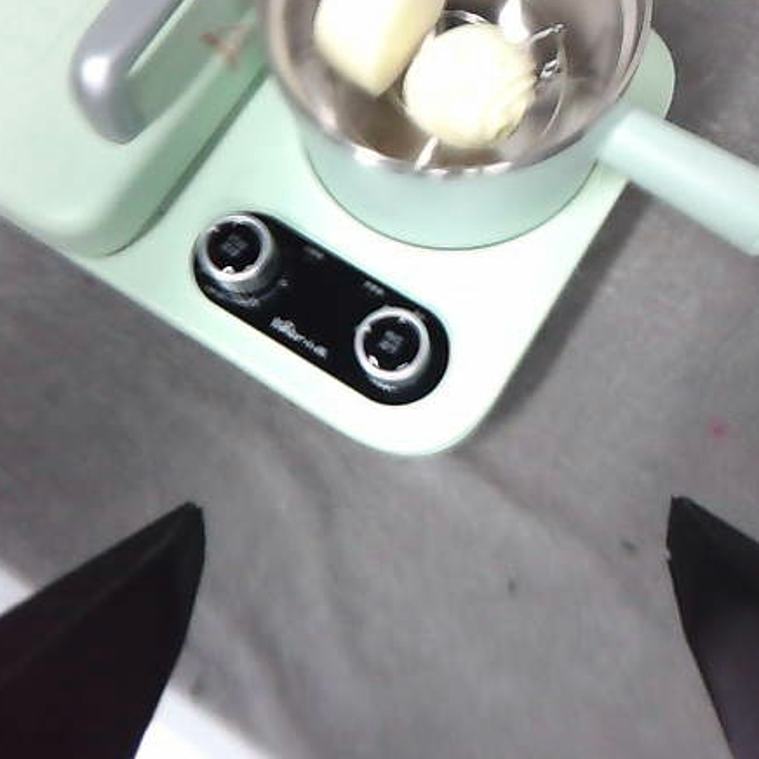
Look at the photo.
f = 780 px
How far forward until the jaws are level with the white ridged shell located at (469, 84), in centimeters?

Around 23.7 centimeters.

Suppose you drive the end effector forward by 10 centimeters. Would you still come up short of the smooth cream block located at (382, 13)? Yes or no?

Yes.

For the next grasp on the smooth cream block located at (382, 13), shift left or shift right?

Left.

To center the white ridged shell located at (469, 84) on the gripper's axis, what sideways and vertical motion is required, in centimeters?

Right: 1.4 centimeters, then up: 5.3 centimeters.

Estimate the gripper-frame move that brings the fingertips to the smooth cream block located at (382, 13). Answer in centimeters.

Left: 2.2 centimeters, then up: 8.0 centimeters, then forward: 24.9 centimeters.

